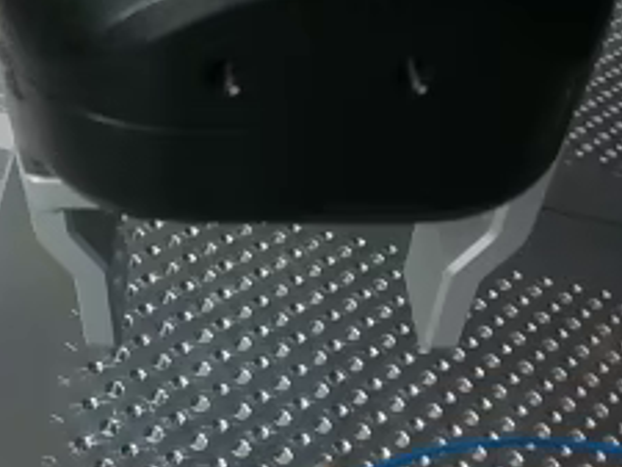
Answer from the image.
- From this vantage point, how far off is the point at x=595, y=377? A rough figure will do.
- 49 cm
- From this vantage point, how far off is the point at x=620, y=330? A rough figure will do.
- 52 cm
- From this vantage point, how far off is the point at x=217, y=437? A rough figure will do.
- 37 cm
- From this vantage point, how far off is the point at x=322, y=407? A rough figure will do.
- 41 cm
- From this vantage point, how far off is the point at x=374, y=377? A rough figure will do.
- 43 cm
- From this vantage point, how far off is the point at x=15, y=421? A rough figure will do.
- 34 cm
